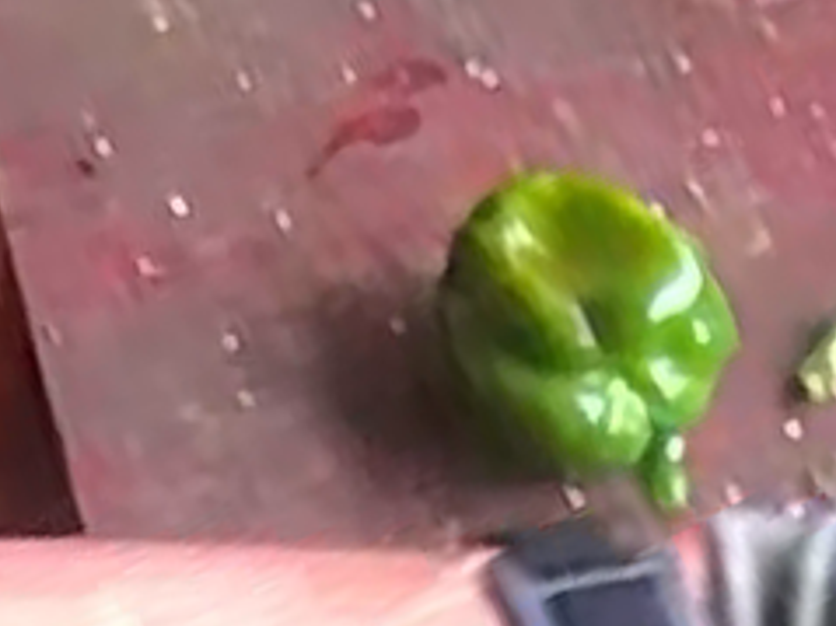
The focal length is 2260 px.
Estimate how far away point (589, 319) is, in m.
0.615
